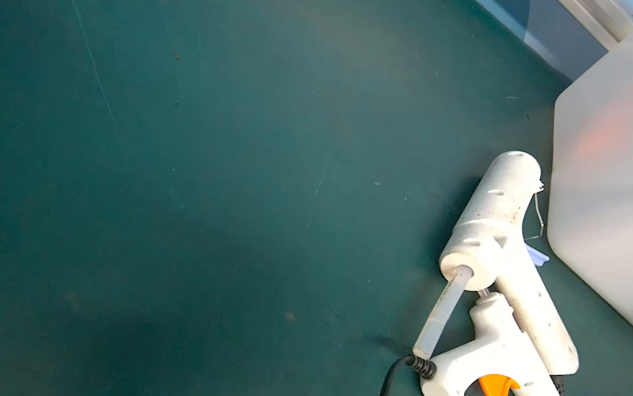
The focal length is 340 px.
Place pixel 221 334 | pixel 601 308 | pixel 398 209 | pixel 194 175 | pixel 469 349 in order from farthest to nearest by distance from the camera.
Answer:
pixel 601 308, pixel 398 209, pixel 469 349, pixel 194 175, pixel 221 334

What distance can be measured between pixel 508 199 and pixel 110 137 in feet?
0.840

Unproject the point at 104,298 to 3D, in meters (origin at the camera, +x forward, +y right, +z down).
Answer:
(0.143, -0.096, 0.043)

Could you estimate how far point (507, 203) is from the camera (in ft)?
0.812

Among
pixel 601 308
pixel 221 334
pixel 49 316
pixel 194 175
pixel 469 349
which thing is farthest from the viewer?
pixel 601 308

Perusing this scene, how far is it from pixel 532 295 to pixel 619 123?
181 millimetres

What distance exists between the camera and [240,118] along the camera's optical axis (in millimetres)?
214

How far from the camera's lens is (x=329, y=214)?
0.219 meters

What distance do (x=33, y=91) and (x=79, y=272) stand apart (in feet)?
0.284

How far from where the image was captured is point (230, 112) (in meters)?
0.212

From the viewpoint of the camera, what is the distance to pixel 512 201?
0.250 metres

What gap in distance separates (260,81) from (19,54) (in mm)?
126

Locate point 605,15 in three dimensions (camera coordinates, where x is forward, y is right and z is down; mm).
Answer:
(408, 313, -182)

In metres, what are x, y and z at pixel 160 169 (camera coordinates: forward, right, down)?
(0.177, -0.083, -0.013)

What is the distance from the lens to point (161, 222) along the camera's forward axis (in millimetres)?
167

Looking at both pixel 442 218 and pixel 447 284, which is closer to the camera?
pixel 447 284

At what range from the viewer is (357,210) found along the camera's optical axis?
231mm

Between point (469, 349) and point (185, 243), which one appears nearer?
point (185, 243)

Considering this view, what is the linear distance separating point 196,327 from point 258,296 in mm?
35

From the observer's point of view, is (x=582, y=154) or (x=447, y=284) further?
(x=582, y=154)

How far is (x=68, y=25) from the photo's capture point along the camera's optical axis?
0.602ft

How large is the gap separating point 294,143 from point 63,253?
140 millimetres

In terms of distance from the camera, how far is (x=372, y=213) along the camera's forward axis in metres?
0.237
